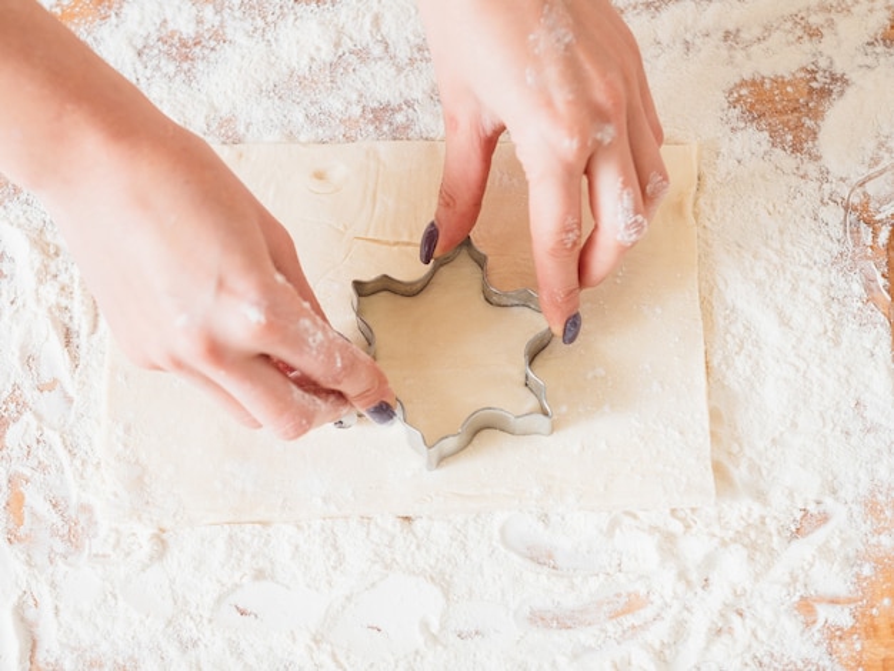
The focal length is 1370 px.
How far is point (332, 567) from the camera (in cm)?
57.9
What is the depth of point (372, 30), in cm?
65.2
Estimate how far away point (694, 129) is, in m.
0.631
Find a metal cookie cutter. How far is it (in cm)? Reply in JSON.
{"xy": [483, 413], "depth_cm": 56.7}
